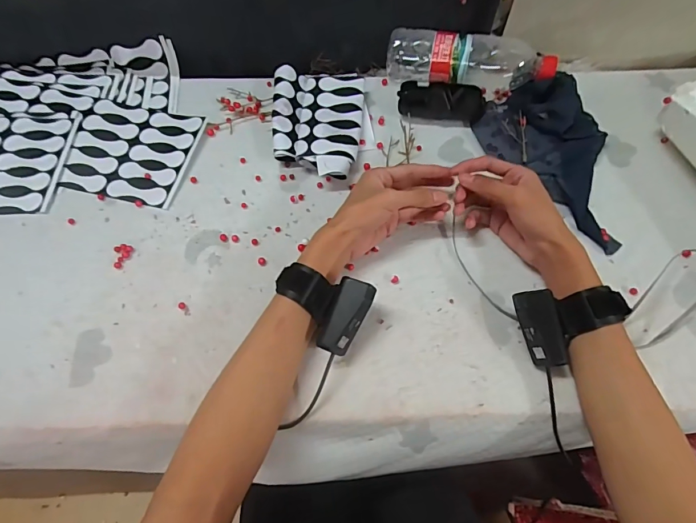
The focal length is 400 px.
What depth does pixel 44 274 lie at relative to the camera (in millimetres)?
433

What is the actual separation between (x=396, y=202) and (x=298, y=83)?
0.840 feet

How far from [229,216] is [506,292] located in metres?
0.323

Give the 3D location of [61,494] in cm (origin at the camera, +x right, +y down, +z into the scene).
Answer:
(-36.7, 29.8, 51.8)

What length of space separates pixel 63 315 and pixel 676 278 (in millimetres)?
651

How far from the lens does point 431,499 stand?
44.6 centimetres

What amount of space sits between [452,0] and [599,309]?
42.7cm

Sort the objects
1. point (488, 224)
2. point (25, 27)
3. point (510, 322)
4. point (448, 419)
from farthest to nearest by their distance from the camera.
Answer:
point (25, 27) → point (488, 224) → point (510, 322) → point (448, 419)

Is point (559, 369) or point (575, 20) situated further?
point (575, 20)

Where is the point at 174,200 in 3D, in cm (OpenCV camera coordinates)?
(-20.7, -7.3, 48.4)

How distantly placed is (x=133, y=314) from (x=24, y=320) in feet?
0.348

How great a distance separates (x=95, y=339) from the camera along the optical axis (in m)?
0.409

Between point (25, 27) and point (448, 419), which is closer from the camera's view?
point (448, 419)

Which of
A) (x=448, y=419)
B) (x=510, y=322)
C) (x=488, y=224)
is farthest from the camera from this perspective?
(x=488, y=224)

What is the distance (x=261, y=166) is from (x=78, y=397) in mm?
314

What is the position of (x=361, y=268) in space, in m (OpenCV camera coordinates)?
(0.015, 0.007, 0.442)

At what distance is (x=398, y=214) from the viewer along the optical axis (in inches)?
18.00

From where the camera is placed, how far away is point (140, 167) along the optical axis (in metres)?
0.505

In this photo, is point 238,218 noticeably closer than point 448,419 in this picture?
No

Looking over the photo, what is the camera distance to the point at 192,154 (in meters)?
0.511

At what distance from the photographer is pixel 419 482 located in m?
0.454

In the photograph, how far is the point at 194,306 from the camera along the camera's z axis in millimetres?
425

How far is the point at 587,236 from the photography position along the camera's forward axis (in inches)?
18.02
